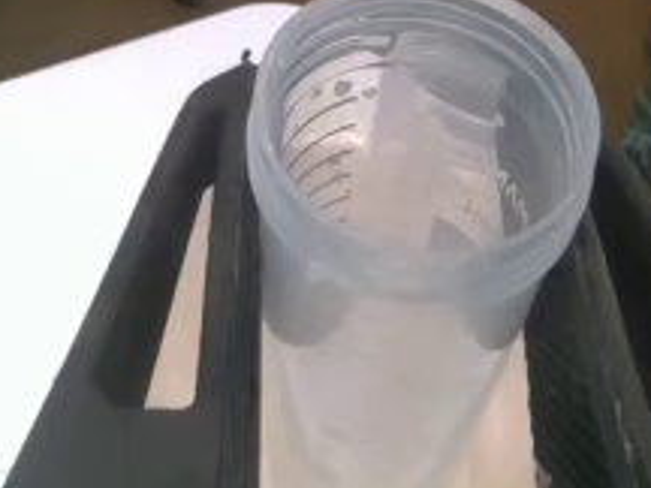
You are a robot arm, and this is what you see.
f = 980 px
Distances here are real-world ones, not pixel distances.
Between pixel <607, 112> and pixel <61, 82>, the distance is 44 in.
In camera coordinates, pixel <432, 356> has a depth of 4 in.
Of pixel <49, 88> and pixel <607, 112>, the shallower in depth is pixel <49, 88>.
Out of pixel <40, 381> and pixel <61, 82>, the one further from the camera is pixel <61, 82>.
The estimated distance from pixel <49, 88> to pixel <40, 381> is 4 in.
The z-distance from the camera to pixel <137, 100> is 11 in.
